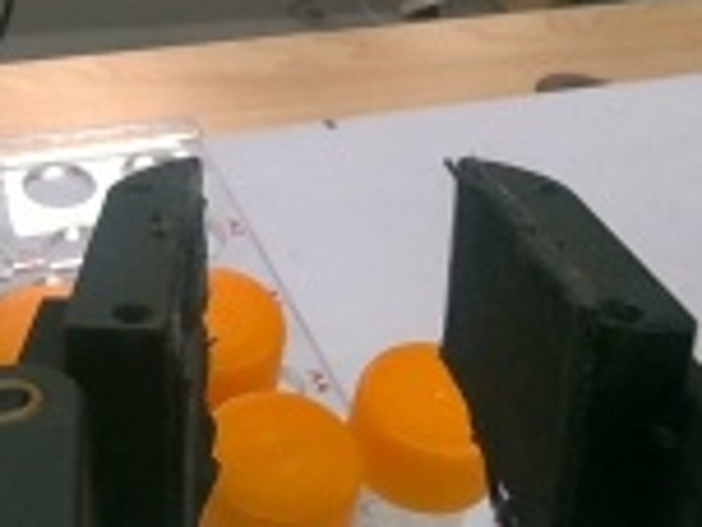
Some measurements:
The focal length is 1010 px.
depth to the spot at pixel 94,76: 17.0 inches
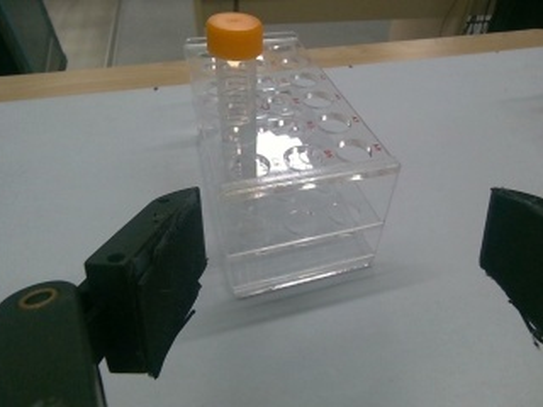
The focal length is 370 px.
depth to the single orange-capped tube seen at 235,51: 5.4 inches
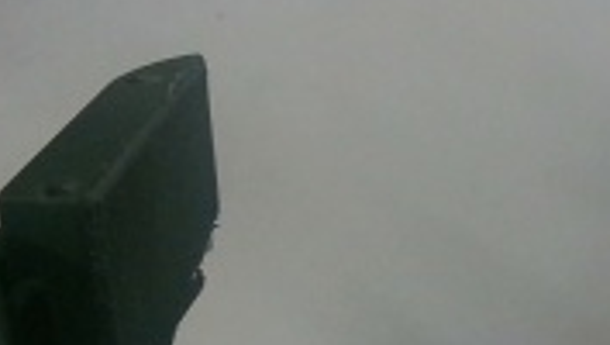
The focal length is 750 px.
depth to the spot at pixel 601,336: 6.5 inches
